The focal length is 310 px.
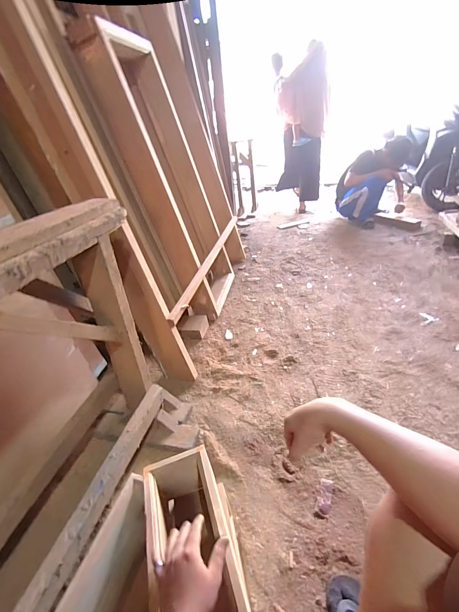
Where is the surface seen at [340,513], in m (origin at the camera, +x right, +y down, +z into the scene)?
(0.294, 0.548, 0.805)

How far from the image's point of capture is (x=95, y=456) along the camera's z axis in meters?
1.025

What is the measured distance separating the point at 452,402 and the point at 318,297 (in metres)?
0.881

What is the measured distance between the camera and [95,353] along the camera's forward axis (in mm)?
1225

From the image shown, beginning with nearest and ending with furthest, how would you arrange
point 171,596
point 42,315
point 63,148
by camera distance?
point 171,596
point 63,148
point 42,315

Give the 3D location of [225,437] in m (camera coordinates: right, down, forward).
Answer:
(-0.015, 0.457, 1.059)

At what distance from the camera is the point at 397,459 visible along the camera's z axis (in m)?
0.399

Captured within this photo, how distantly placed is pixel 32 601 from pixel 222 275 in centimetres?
162.0

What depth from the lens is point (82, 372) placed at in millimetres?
1154

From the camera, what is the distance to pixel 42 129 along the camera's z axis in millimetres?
798

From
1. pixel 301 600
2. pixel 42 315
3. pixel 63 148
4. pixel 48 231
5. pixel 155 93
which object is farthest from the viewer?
pixel 155 93

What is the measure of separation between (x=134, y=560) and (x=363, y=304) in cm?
150.3

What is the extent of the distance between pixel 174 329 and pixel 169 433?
1.204 ft

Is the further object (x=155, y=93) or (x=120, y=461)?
(x=155, y=93)

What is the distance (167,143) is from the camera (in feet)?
5.132

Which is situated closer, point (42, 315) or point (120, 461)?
point (120, 461)

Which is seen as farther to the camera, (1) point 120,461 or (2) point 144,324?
(2) point 144,324

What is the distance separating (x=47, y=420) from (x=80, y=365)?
0.689ft

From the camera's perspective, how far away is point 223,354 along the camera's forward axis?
142.9 cm

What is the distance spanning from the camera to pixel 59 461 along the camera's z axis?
32.72 inches

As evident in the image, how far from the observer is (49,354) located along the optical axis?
3.318ft

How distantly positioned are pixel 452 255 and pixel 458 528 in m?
2.079

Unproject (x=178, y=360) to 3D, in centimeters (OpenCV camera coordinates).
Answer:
(-20.2, 21.7, 121.2)
